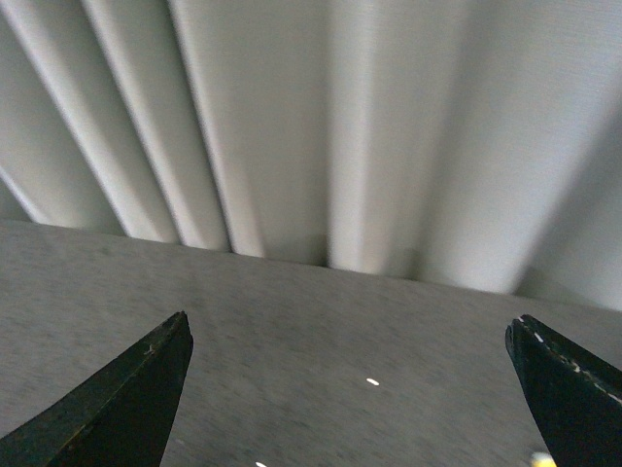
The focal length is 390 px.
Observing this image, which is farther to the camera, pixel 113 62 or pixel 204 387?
pixel 204 387

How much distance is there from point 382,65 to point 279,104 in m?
0.113

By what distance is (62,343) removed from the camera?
0.366 metres

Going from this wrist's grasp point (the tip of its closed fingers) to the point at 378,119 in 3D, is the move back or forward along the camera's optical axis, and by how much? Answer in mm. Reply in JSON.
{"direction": "forward", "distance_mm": 183}

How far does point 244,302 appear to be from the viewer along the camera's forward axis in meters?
0.397

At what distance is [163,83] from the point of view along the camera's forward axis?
29.8 cm

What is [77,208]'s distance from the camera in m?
0.466

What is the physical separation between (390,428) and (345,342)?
3.26 inches

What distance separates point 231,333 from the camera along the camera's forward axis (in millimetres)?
371

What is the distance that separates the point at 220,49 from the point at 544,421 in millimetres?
279

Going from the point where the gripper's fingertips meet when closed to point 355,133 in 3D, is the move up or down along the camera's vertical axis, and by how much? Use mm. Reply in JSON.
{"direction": "up", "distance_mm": 100}

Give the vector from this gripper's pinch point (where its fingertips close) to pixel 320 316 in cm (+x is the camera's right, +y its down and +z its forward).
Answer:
(0.1, 5.5, 28.1)

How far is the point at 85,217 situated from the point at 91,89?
0.224 meters

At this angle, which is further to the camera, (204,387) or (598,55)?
(204,387)

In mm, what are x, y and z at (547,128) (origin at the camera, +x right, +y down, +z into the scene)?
(166, -77, 270)

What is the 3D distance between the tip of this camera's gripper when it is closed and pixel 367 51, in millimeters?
196

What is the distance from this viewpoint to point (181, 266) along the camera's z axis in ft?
1.427

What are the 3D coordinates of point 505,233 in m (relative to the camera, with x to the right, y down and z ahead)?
(0.175, -0.004, 0.347)

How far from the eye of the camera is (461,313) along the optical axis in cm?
37.6

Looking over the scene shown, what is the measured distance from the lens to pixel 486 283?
1.314ft

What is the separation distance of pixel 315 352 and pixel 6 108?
0.367 metres

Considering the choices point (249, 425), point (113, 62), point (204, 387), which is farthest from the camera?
point (204, 387)

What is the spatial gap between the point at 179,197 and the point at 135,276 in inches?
4.46

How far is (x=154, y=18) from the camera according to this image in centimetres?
26.6

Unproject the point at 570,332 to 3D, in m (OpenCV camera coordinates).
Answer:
(0.242, 0.088, 0.357)

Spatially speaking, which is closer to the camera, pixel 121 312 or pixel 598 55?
pixel 598 55

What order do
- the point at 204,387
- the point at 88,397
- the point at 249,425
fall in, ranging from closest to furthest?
the point at 88,397 < the point at 249,425 < the point at 204,387
